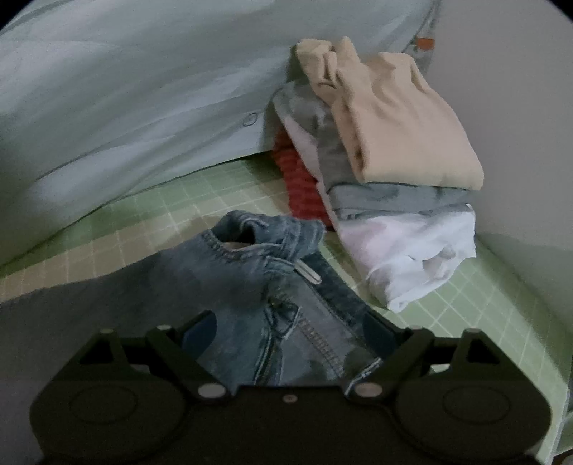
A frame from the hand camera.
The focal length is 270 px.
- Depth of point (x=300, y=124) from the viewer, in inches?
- ~12.7in
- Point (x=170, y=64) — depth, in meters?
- ~0.208m
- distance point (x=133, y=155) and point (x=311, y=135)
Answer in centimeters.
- ~22.6cm
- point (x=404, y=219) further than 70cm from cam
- No
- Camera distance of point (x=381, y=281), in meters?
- ~0.258m
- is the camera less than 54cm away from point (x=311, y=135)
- Yes
